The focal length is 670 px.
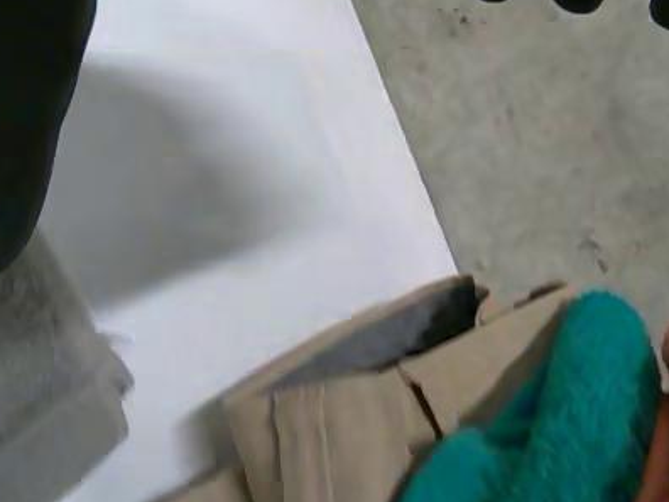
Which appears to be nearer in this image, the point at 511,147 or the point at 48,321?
the point at 48,321

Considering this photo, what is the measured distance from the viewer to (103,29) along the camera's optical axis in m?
0.229

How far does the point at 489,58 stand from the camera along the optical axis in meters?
0.508

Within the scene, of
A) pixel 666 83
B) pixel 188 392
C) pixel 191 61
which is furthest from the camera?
pixel 666 83

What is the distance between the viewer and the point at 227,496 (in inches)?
6.77

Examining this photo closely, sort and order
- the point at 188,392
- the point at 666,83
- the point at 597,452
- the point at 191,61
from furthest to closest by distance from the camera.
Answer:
1. the point at 666,83
2. the point at 191,61
3. the point at 188,392
4. the point at 597,452

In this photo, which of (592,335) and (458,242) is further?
(458,242)

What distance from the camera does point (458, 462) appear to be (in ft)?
0.545

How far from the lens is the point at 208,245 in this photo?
24.4 cm

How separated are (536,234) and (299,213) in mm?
270

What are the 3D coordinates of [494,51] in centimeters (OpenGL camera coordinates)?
(12.4, 15.5, -50.5)

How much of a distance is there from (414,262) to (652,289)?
0.645 feet

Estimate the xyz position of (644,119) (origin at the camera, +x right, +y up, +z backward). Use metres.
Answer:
(0.229, 0.097, -0.475)

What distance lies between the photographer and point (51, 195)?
18.7cm

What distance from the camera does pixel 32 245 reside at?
0.176 m

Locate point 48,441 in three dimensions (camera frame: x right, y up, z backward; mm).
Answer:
(-67, -45, -162)

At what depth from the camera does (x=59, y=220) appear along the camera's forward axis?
7.34 inches

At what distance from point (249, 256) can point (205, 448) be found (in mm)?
83

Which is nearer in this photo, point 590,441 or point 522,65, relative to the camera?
point 590,441

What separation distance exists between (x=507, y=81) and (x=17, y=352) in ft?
1.416

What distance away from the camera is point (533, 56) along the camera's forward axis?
1.625 feet

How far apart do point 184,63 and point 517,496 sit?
205 millimetres

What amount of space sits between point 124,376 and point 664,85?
0.435 meters
